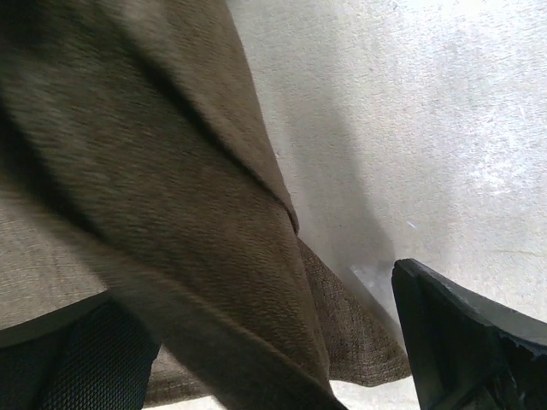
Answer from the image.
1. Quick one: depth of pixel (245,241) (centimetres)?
11.1 centimetres
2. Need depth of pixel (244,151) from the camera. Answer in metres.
0.113 metres
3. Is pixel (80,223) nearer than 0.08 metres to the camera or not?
no
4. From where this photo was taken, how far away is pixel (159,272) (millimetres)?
99 millimetres
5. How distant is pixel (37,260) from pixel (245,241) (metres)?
0.109 metres
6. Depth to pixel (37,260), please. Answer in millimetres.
166 millimetres
